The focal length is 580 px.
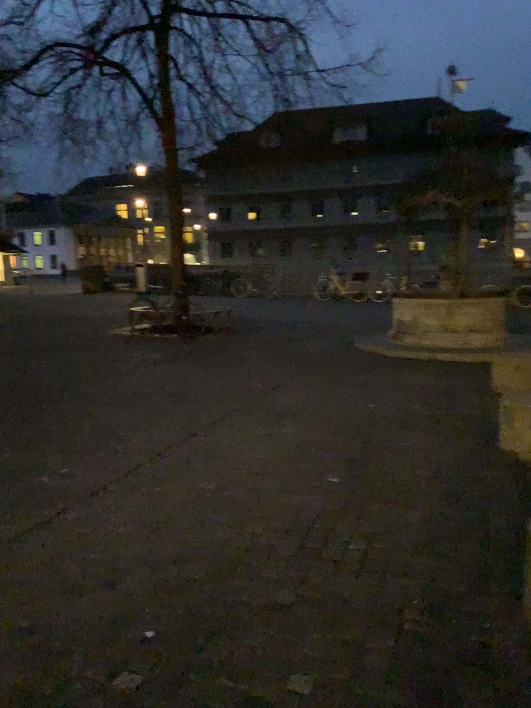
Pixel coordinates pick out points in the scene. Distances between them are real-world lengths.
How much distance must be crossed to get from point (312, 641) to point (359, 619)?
23cm

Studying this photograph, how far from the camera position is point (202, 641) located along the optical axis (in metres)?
2.05

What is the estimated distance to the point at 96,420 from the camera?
16.1ft

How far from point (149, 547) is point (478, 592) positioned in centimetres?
146

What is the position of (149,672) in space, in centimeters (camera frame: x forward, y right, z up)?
(189, -38, -106)

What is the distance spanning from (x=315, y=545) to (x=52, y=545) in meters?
1.25

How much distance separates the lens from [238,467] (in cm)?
386

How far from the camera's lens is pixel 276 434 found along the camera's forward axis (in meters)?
4.62

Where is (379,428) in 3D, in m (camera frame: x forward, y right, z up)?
(4.72, 0.93, -0.67)

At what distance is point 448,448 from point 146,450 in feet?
7.17

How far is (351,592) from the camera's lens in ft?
7.74

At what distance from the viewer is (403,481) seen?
11.8 ft

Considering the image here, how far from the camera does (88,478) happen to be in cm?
361

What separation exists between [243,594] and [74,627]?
2.13 ft

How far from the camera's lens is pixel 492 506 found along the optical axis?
10.6 feet

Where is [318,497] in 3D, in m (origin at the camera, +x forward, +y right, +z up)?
(3.35, 0.31, -0.88)

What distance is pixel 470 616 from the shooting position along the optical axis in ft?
7.18
